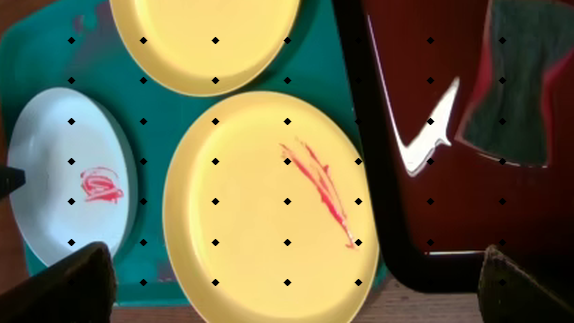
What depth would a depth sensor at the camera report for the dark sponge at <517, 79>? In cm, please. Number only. 24.2
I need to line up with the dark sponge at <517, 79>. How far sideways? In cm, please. 12.2 right
